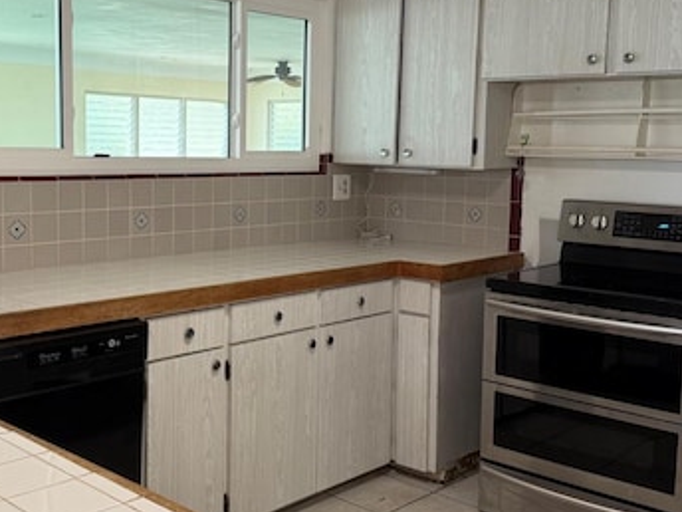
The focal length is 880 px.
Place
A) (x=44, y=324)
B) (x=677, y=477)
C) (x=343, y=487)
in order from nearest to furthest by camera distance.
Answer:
(x=44, y=324) → (x=677, y=477) → (x=343, y=487)

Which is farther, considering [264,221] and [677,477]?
[264,221]

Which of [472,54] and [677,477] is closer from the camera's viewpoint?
[677,477]

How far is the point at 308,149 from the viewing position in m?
4.11

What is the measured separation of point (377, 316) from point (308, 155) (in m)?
0.98

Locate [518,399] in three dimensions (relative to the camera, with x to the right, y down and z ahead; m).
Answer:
(0.64, 0.52, 3.32)

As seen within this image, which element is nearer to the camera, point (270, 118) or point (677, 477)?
point (677, 477)

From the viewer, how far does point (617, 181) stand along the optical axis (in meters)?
3.70

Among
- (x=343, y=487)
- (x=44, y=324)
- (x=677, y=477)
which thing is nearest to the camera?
(x=44, y=324)

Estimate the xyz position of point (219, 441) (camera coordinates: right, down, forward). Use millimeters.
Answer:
(-406, 615, 2898)

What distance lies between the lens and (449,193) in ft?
13.5

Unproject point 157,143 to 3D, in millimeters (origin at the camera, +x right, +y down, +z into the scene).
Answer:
(-731, -448, 3439)

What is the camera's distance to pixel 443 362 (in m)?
3.54

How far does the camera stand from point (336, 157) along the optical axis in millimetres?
4158

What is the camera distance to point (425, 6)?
3.82 meters

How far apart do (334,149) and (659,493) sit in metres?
2.03

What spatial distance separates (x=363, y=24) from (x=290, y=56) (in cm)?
36

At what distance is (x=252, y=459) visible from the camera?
3043mm

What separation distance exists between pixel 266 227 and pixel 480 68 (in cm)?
113

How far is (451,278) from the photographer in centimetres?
350

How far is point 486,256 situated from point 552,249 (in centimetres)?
35

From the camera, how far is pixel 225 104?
147 inches

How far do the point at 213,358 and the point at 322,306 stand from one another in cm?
55
